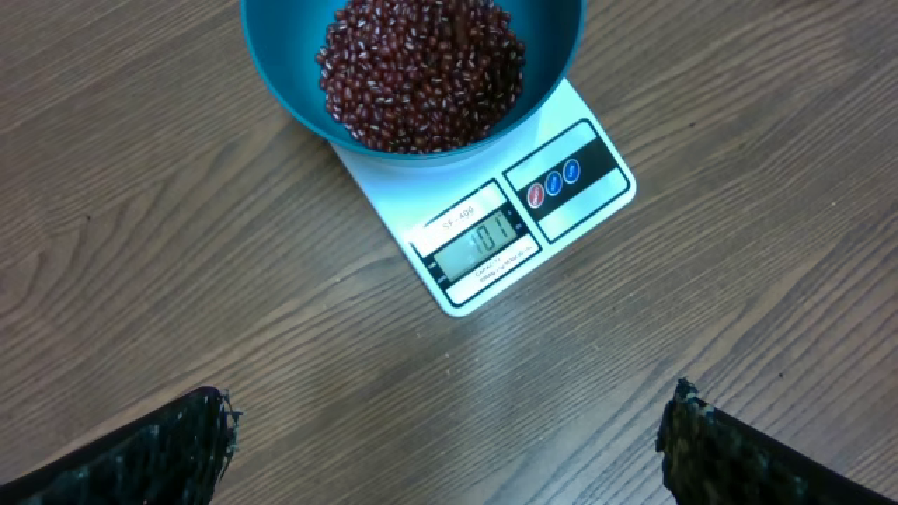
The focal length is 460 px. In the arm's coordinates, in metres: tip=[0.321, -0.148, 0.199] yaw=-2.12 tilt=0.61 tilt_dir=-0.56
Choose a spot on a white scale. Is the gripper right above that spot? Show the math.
White scale: at (484, 212)
Spot straight below the gripper: (446, 353)
Error right in the picture ≈ 0.024 m
Error up in the picture ≈ 0.090 m
Picture right, in the arm's axes = (cos(yaw), sin(yaw)) = (cos(-2.12), sin(-2.12)) = (-0.522, -0.853)
Picture up, in the arm's axes = (-sin(yaw), cos(yaw)) = (0.853, -0.522)
Move = error right × picture right + error up × picture up = 0.024 × (-0.522, -0.853) + 0.090 × (0.853, -0.522) = (0.064, -0.067) m
New position = tip + move = (0.321, -0.148) + (0.064, -0.067) = (0.385, -0.215) m
Distance to move = √(0.064² + (-0.067)²) = 0.093 m
Lined up (within 0.02 m)? 0.093 ≥ 0.02, so no
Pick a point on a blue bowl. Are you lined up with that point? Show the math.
Blue bowl: at (285, 23)
Spot straight below the gripper: (446, 353)
Error right in the picture ≈ -0.090 m
Error up in the picture ≈ 0.182 m
Picture right, in the arm's axes = (cos(yaw), sin(yaw)) = (cos(-2.12), sin(-2.12)) = (-0.522, -0.853)
Picture up, in the arm's axes = (-sin(yaw), cos(yaw)) = (0.853, -0.522)
Move = error right × picture right + error up × picture up = -0.090 × (-0.522, -0.853) + 0.182 × (0.853, -0.522) = (0.202, -0.018) m
New position = tip + move = (0.321, -0.148) + (0.202, -0.018) = (0.523, -0.166) m
Distance to move = √(0.202² + (-0.018)²) = 0.203 m
Lined up (within 0.02 m)? 0.203 ≥ 0.02, so no
